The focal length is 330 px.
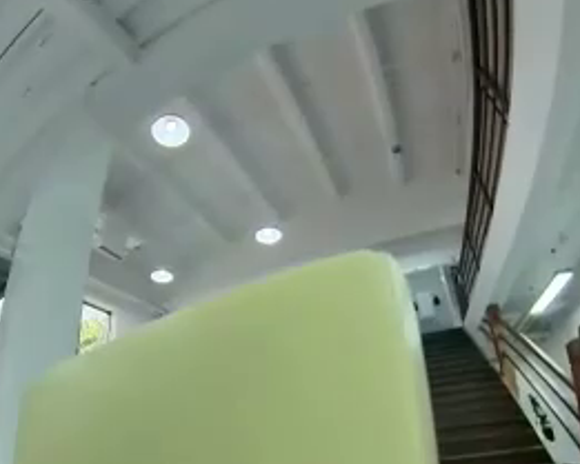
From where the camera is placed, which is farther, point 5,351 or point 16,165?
point 16,165

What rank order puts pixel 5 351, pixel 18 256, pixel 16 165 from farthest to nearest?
pixel 16 165 → pixel 18 256 → pixel 5 351

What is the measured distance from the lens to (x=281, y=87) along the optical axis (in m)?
5.889

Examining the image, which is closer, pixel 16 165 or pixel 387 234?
pixel 16 165

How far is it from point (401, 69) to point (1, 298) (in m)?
6.406

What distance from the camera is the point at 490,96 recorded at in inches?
120.31

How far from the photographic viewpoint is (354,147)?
23.813 ft

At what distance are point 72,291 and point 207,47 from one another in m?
1.221

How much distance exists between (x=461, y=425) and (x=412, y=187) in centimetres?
586.6

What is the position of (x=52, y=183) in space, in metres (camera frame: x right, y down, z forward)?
(-1.034, -0.289, 1.345)

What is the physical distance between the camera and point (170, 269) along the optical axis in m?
8.723

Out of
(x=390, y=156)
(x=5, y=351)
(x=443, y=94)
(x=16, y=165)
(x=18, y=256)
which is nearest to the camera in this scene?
(x=5, y=351)

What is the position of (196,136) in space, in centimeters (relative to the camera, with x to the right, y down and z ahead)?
(-163.0, -179.2, 622.7)

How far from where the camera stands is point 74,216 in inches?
52.54

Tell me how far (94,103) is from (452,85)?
6131 millimetres

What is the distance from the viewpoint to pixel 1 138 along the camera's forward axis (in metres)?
1.807

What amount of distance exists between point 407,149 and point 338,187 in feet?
5.639

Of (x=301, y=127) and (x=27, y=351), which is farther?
(x=301, y=127)

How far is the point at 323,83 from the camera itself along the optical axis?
607.3 centimetres

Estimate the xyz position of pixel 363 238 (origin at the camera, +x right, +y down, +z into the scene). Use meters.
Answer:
(1.636, 0.112, 7.759)

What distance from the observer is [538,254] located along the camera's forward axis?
3209 mm

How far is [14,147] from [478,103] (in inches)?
156.69

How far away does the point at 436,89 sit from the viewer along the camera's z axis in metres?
6.168
